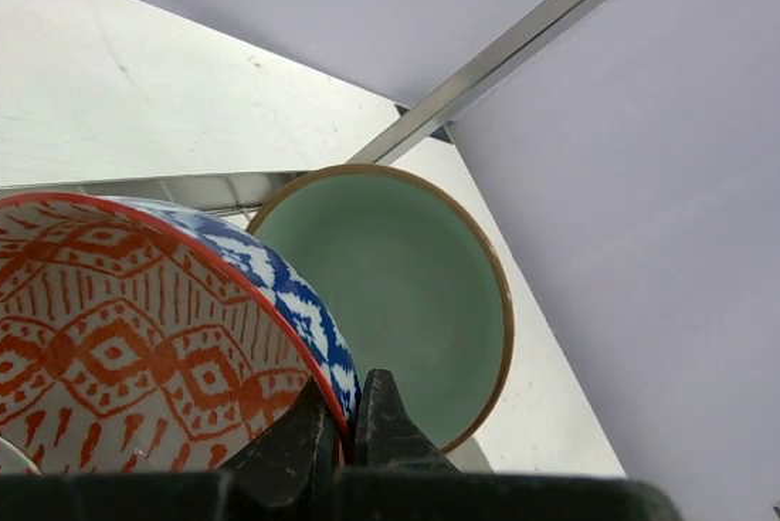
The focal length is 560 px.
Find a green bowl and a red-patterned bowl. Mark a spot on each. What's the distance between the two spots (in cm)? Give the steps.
Green bowl: at (404, 270), depth ~ 23.4 cm
Red-patterned bowl: at (118, 334), depth ~ 15.8 cm
Gap across the image ~ 8.9 cm
Depth gap = 23.4 - 15.8 = 7.6 cm
Total distance = sqrt(gap across the image**2 + depth gap**2) = sqrt(8.9**2 + 7.6**2) = 11.7 cm
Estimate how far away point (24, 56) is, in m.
0.28
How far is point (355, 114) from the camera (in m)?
0.52
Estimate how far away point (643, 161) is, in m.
0.61
